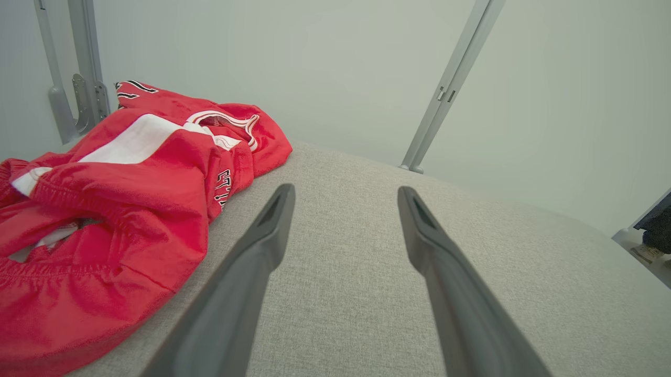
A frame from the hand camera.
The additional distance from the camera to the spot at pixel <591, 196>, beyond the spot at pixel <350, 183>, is 47.1cm.
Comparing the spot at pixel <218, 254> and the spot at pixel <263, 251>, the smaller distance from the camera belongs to the spot at pixel <263, 251>.
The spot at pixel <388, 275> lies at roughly 26.0cm from the camera.
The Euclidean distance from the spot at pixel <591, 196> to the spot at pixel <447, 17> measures 81.0cm.
